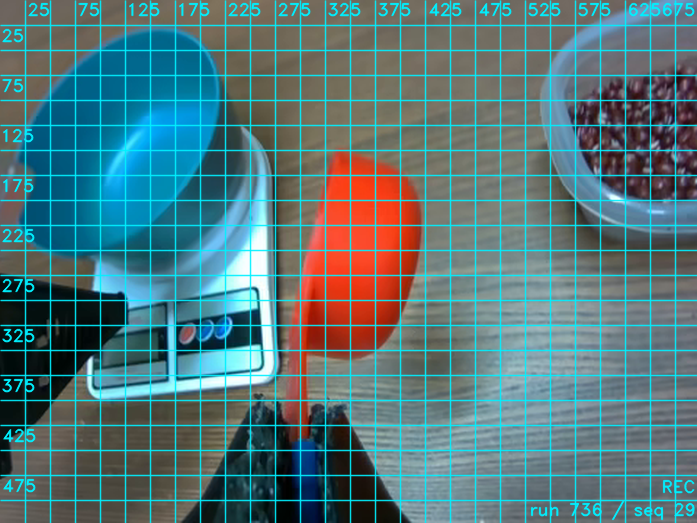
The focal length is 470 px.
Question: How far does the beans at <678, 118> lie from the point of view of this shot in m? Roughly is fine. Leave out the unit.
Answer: 0.25

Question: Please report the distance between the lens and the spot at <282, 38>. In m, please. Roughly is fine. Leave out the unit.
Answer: 0.42

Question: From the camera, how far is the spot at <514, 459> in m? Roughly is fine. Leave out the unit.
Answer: 0.26

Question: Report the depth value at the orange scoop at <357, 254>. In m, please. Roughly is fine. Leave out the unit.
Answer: 0.12

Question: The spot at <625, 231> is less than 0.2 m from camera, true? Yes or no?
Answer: no

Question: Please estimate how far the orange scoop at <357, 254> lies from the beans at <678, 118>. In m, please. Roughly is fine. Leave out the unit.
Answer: 0.23

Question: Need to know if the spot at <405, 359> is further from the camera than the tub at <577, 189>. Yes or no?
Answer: yes

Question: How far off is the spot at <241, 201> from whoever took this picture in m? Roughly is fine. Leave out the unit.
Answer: 0.32

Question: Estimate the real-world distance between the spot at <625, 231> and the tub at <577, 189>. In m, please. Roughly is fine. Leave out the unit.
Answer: 0.05

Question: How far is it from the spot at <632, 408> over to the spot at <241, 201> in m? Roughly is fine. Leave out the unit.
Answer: 0.26

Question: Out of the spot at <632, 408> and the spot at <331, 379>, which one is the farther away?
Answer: spot at <331, 379>

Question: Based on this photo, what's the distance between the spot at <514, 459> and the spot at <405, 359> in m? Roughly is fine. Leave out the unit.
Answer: 0.08

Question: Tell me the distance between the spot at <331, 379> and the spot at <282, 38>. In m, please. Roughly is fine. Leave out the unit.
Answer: 0.31

